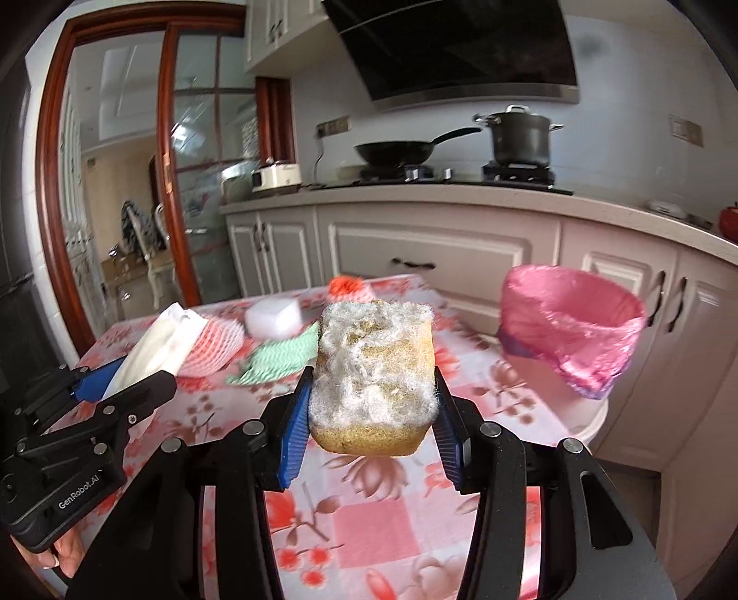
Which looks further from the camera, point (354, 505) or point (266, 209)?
point (266, 209)

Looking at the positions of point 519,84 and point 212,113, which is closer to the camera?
point 519,84

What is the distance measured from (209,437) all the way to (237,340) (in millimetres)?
153

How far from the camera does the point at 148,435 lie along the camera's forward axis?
0.24m

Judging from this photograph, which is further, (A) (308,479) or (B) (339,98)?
(B) (339,98)

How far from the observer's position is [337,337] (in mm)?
117

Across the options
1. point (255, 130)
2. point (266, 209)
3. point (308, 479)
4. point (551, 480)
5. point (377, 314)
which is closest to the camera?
point (551, 480)

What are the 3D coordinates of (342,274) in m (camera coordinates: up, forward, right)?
(0.103, 0.963, -0.098)

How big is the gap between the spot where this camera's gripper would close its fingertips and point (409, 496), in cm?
13.8

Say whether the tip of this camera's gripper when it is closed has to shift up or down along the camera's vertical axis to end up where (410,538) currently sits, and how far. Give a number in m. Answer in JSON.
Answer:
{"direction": "down", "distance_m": 0.136}

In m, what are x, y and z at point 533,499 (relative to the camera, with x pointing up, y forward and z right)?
(-0.159, 0.164, 0.134)

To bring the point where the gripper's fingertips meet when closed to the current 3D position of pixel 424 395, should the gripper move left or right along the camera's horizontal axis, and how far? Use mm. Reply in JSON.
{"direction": "right", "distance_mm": 18}

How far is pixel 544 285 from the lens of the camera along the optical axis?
0.46 meters

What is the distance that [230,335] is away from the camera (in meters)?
0.36

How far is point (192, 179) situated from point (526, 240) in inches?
66.08

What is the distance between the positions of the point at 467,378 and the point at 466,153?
108.6cm

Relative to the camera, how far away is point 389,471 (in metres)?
0.22

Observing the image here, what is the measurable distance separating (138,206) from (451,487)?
313.2 cm

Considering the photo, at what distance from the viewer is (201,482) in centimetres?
6.2

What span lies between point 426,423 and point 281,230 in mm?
1119

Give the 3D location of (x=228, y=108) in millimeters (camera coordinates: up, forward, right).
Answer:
(1240, 1309, -897)

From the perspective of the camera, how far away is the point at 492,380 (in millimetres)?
309

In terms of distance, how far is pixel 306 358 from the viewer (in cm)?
34.2

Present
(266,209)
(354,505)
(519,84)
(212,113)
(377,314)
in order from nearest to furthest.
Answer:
(377,314)
(354,505)
(519,84)
(266,209)
(212,113)

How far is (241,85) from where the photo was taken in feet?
4.25

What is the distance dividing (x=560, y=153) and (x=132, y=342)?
1451 mm

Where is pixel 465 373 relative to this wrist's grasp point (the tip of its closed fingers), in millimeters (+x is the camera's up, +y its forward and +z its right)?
(-47, 199, 114)
